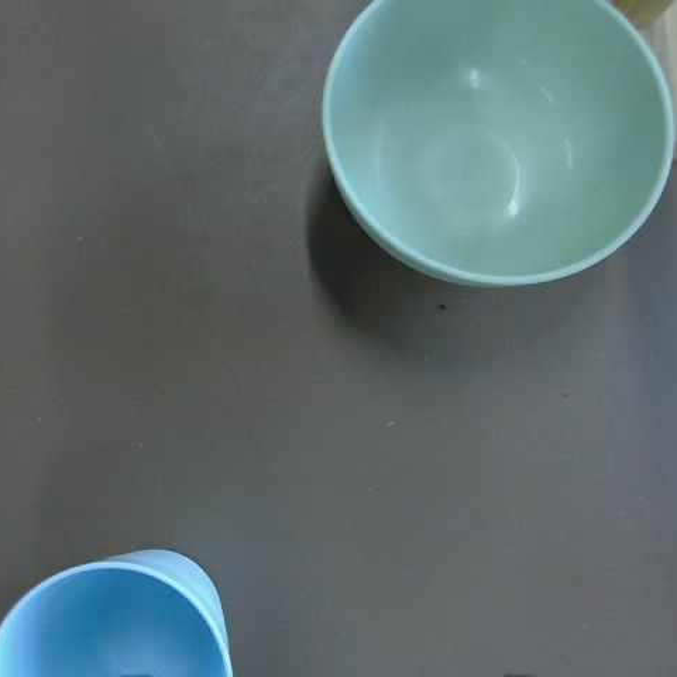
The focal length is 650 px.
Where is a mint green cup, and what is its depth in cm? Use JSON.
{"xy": [499, 130], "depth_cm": 29.6}
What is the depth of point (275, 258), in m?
0.300
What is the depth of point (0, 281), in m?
0.300
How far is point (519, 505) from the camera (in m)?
0.282
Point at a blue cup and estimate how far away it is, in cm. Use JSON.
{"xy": [136, 614], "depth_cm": 27.6}
